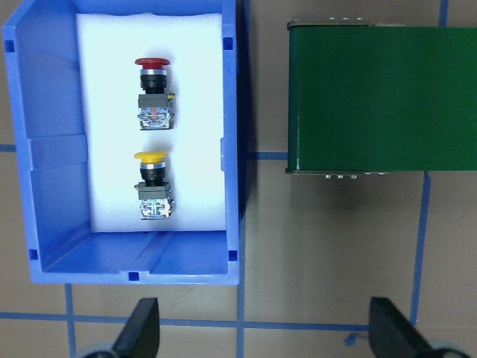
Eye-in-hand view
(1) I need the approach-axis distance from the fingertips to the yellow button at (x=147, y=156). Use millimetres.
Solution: 232 mm
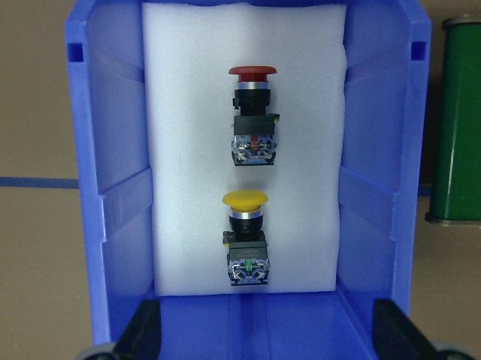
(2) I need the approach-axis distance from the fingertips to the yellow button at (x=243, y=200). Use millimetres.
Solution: 128 mm
